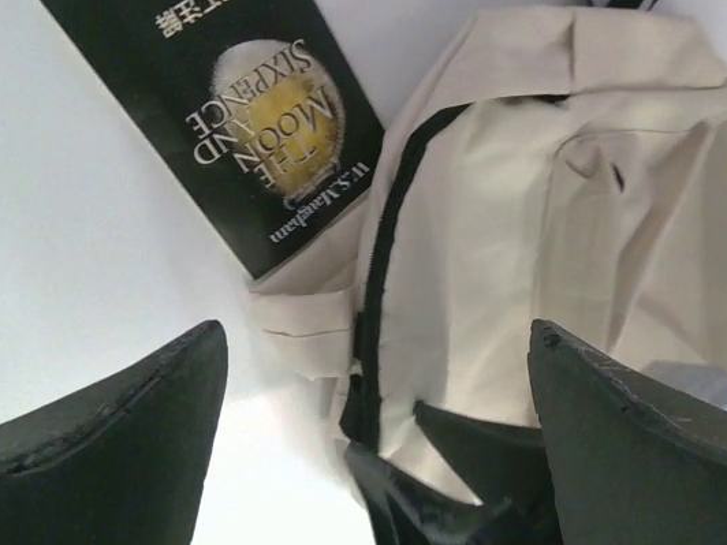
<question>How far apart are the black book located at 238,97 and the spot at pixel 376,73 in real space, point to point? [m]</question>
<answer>0.083 m</answer>
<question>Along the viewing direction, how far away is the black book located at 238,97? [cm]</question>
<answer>28.5 cm</answer>
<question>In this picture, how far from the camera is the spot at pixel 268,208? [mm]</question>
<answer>306 mm</answer>
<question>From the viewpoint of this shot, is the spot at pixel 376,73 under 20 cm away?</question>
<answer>no</answer>
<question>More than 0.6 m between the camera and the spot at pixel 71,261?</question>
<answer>no</answer>
